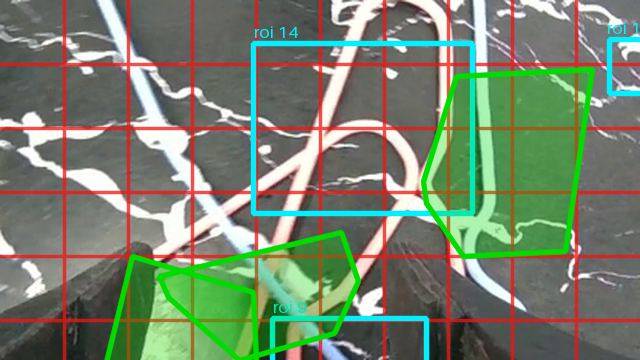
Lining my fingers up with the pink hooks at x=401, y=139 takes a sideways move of 4.4 centimeters right.
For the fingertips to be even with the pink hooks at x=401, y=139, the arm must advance 6.6 centimeters.
